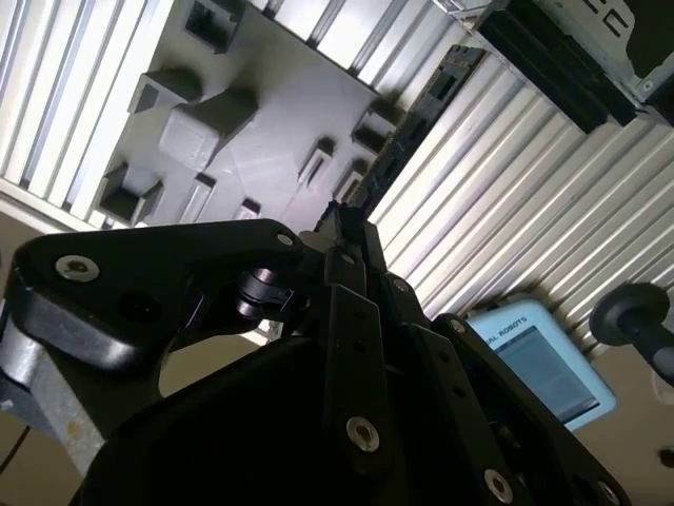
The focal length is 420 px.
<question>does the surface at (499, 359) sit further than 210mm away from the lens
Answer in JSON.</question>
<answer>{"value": false}</answer>
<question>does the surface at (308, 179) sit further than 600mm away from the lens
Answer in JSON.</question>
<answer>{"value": false}</answer>
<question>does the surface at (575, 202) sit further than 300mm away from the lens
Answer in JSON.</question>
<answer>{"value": true}</answer>
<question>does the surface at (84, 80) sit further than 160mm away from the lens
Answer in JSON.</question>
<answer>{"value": true}</answer>
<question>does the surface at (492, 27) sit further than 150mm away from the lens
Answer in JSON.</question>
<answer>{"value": true}</answer>
